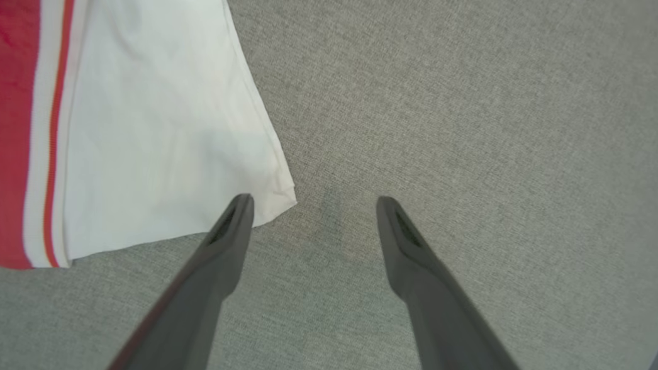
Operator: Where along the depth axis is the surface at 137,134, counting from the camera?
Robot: I'd estimate 14.4 centimetres.
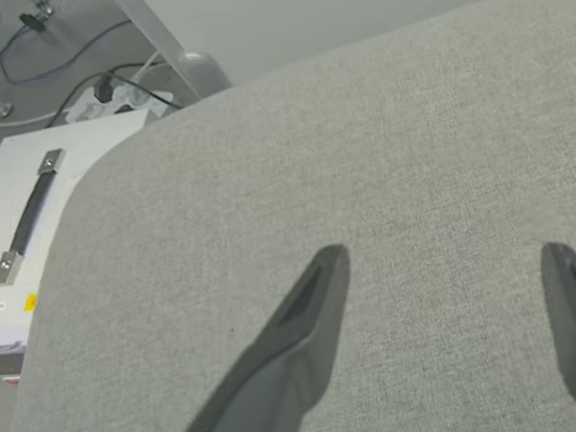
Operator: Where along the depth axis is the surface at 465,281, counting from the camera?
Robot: I'd estimate 21.9 centimetres.
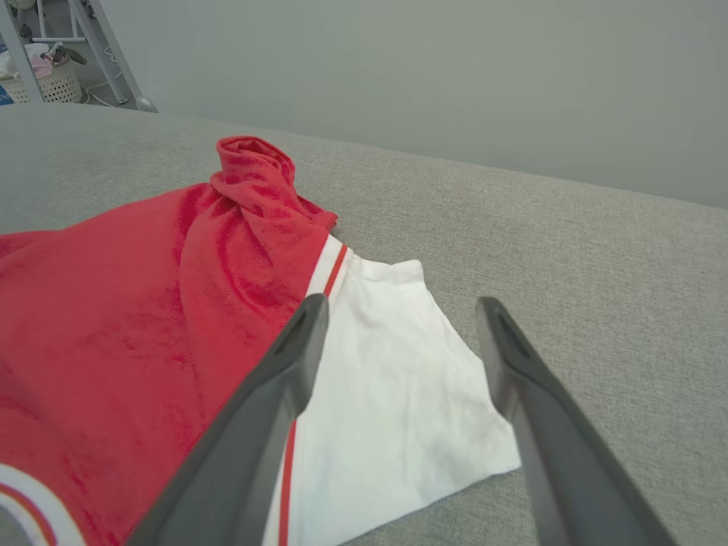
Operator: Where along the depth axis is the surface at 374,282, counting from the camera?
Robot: I'd estimate 23.0 centimetres.
